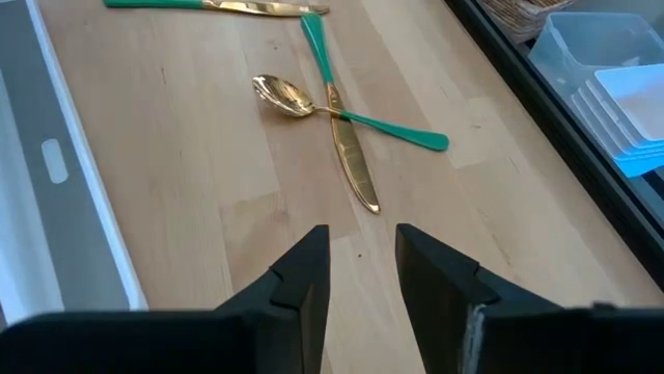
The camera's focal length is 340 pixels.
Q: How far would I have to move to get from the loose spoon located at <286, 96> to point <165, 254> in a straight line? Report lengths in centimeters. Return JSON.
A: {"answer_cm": 15.6}
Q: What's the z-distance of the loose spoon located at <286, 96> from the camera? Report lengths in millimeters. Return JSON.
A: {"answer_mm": 291}
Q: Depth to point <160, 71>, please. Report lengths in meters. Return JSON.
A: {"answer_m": 0.311}
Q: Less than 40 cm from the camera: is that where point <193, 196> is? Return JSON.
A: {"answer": true}
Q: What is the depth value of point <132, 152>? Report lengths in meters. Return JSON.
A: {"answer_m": 0.267}
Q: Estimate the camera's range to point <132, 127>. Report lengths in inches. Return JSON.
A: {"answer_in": 11.0}
